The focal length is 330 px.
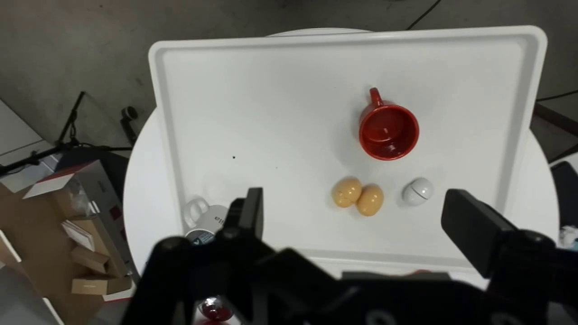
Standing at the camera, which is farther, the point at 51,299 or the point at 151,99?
the point at 151,99

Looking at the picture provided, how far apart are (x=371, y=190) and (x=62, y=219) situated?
3.421 feet

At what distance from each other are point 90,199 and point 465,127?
1.085m

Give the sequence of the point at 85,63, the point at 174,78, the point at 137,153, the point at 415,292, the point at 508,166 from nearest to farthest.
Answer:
1. the point at 415,292
2. the point at 508,166
3. the point at 174,78
4. the point at 137,153
5. the point at 85,63

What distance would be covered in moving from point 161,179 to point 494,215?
71.0 cm

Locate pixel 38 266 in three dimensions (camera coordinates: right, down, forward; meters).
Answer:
(-0.769, 0.320, 1.019)

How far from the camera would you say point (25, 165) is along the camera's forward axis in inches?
56.50

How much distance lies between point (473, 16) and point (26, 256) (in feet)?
5.614

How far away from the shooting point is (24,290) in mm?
1091

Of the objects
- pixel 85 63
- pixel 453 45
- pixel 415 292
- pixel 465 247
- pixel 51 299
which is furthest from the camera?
pixel 85 63

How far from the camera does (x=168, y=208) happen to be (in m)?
0.765

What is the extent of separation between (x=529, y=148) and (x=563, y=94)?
0.989 metres

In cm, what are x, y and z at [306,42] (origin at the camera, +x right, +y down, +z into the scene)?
(3.0, -20.6, 56.6)

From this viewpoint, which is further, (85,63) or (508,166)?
(85,63)

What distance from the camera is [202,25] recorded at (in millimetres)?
1460

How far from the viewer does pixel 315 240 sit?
0.715 m

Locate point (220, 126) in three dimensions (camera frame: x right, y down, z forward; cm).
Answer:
(-13.6, -7.3, 65.7)

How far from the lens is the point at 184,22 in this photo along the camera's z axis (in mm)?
1471

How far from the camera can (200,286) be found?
0.113 metres

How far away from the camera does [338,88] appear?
59.2 cm

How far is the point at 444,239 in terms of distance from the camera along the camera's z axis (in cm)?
66.1

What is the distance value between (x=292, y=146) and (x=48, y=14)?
1611mm

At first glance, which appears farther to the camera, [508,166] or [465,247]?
[508,166]
